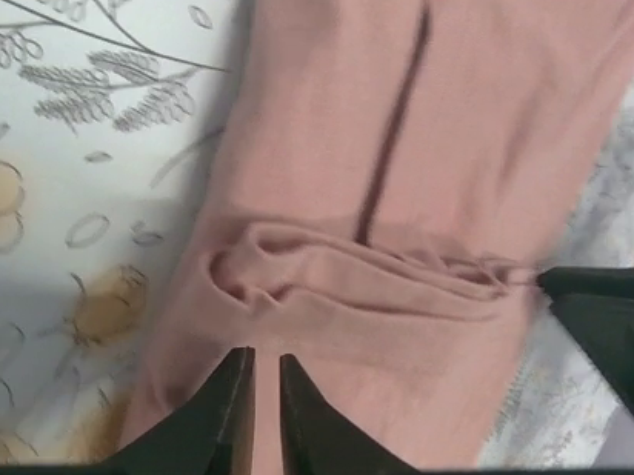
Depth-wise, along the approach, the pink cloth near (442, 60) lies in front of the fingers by 8.8 centimeters.
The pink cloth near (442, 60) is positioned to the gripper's right.
